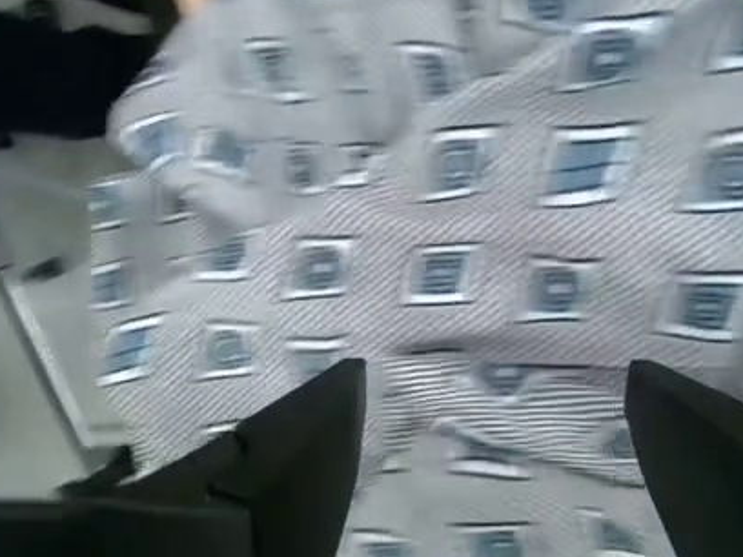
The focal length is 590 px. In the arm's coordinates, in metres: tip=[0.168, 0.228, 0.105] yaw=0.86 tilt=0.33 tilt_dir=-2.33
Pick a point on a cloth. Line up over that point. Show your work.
Cloth: at (589, 224)
Where the gripper would land: (526, 327)
Offset right in the image: about 0.012 m
Offset up in the image: about 0.024 m
Image right, in the arm's axes = (cos(yaw), sin(yaw)) = (cos(0.86), sin(0.86)) = (0.652, 0.758)
Image up, in the arm's axes = (-sin(yaw), cos(yaw)) = (-0.758, 0.652)
Move = offset right * image right + offset up * image up = 0.012 * (0.652, 0.758) + 0.024 * (-0.758, 0.652) = (-0.010, 0.025) m
Goal = tip + move = (0.168, 0.228) + (-0.010, 0.025) = (0.158, 0.253) m
Distance to move = sqrt((-0.010)^2 + 0.025^2) = 0.027 m
Lined up before moving (within 0.02 m)? 0.027 >= 0.02, so no
